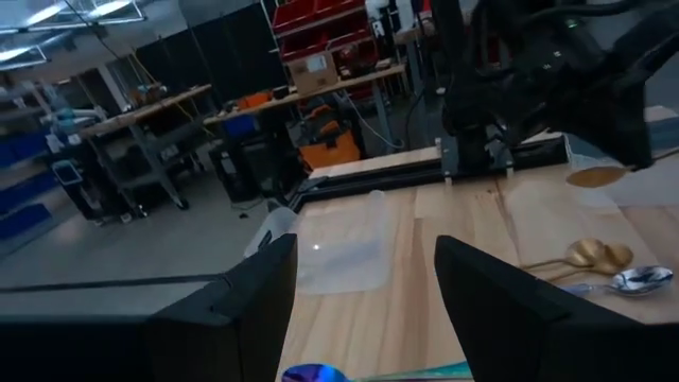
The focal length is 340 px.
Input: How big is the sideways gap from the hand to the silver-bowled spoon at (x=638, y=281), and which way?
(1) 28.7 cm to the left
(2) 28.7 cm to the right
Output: (2) 28.7 cm to the right
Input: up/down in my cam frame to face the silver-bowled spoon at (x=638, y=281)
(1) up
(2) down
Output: (2) down
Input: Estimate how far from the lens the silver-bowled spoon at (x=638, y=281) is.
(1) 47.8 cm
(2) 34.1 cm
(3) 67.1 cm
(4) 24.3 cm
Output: (2) 34.1 cm
